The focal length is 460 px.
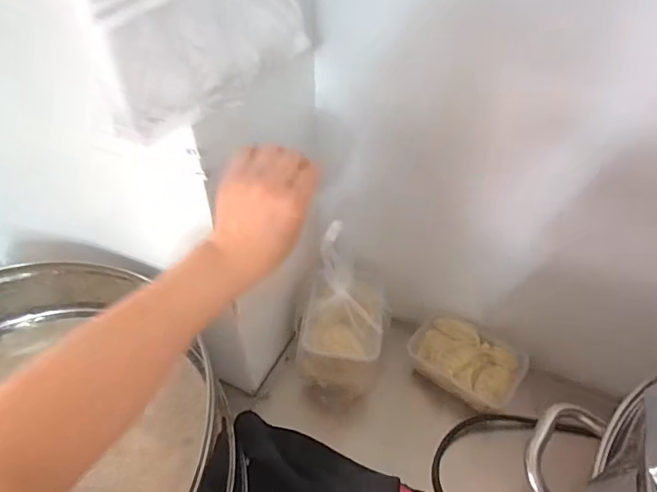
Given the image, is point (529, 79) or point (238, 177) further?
point (529, 79)

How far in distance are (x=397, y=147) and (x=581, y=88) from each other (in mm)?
244

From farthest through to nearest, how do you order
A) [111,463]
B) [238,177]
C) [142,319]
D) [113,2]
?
[111,463] → [238,177] → [142,319] → [113,2]

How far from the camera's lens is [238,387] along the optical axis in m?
0.725

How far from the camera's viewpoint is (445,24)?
604 mm

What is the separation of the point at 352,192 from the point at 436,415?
1.313ft

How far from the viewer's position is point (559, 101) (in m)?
0.607

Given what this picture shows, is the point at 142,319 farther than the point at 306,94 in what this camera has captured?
No

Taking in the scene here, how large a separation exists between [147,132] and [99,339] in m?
0.154

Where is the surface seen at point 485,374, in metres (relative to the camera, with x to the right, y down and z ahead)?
(0.246, 0.201, 0.719)

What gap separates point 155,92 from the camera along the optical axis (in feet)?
1.103

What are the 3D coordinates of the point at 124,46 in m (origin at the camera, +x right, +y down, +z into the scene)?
(-0.136, -0.133, 0.305)

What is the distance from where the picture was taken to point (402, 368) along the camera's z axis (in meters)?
0.809

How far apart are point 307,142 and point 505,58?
29.1 centimetres

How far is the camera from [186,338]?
0.352 m

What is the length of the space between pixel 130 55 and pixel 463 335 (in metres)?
0.628

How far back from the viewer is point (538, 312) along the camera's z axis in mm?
756

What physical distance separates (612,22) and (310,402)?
27.27 inches

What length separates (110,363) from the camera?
30.8 cm

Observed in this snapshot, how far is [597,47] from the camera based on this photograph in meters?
0.565

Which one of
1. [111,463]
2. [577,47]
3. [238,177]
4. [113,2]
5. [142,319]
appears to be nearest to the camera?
[113,2]

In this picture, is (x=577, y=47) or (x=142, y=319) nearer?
(x=142, y=319)

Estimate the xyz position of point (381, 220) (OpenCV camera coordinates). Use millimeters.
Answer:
(81, -39, 700)
